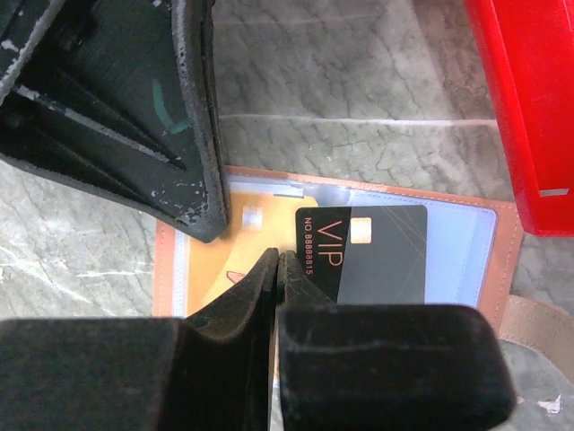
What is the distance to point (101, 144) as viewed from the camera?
0.343ft

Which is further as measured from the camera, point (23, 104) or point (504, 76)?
point (504, 76)

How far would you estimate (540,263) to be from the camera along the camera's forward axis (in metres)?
0.152

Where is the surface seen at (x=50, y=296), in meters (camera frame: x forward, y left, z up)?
(0.186, 0.130, -0.045)

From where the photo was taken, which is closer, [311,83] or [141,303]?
[311,83]

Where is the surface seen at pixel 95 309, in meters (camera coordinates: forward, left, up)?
(0.184, 0.104, -0.051)

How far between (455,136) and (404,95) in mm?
27

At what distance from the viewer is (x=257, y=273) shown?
113 mm

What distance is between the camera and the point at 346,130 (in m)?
0.153

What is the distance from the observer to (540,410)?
164 mm

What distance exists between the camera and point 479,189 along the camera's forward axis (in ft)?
0.492

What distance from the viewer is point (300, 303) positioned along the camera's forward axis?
88 mm

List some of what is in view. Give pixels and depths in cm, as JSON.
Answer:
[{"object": "gold card", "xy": [211, 274], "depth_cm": 15.7}, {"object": "dark VIP card", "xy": [377, 256], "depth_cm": 15.0}, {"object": "card holder", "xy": [508, 252], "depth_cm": 15.2}]

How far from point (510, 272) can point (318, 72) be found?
121 mm

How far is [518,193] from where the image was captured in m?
0.123

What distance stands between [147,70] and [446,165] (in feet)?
0.393

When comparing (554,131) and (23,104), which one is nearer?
(23,104)

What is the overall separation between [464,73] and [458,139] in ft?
0.087
